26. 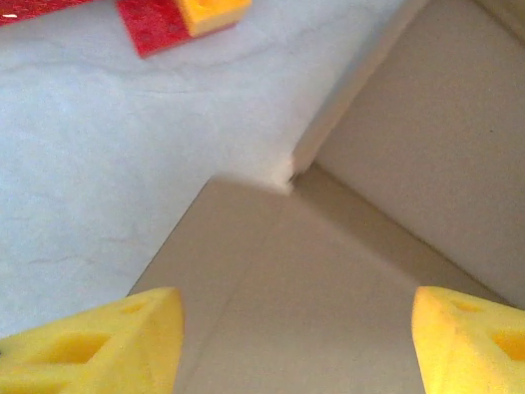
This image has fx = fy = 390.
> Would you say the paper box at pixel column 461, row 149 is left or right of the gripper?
Right.
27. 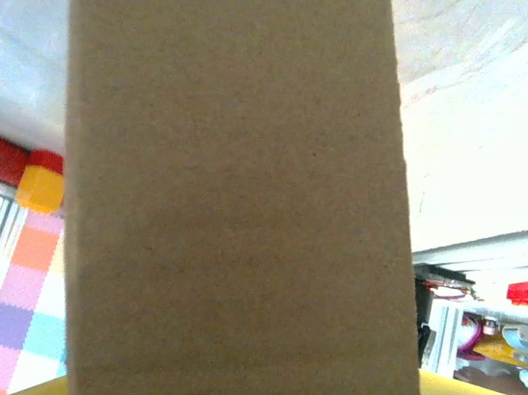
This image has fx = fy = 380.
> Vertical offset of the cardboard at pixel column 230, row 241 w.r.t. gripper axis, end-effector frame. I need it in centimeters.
4.6 cm up.
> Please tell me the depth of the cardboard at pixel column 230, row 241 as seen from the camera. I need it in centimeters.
Approximately 5.8 cm.
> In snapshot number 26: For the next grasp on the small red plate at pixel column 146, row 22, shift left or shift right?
Left.
